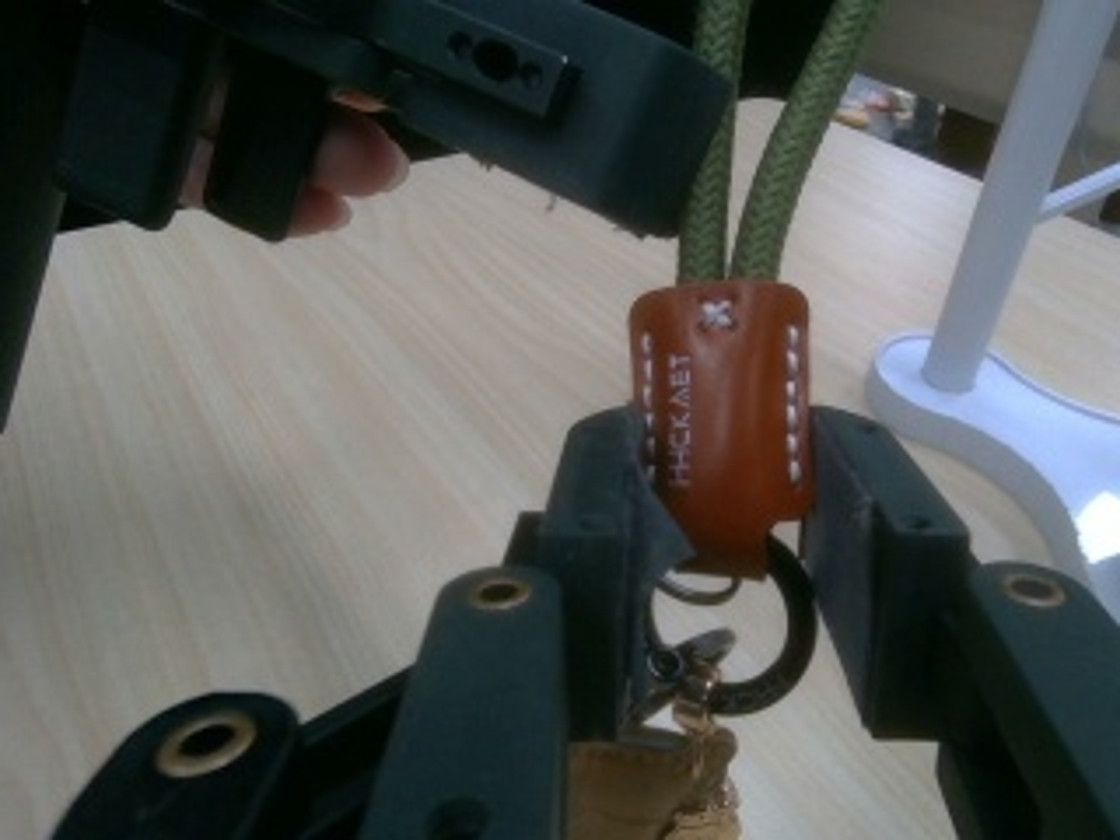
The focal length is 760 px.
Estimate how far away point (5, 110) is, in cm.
12.2
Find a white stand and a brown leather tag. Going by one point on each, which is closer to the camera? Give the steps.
White stand: at (1065, 453), depth ≈ 26.4 cm
Brown leather tag: at (719, 334), depth ≈ 9.0 cm
Depths: 9.0 < 26.4
Answer: brown leather tag
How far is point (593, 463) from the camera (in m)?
0.085
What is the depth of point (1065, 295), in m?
0.381
